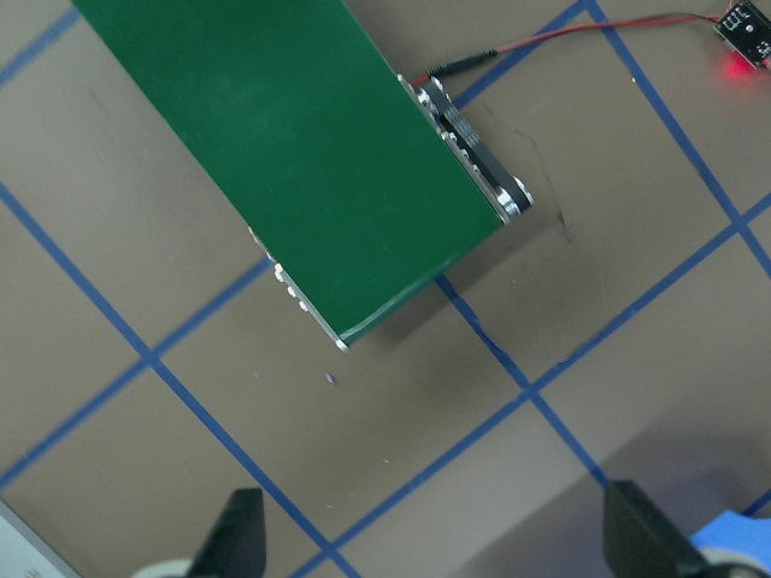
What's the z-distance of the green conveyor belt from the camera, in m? 0.390 m
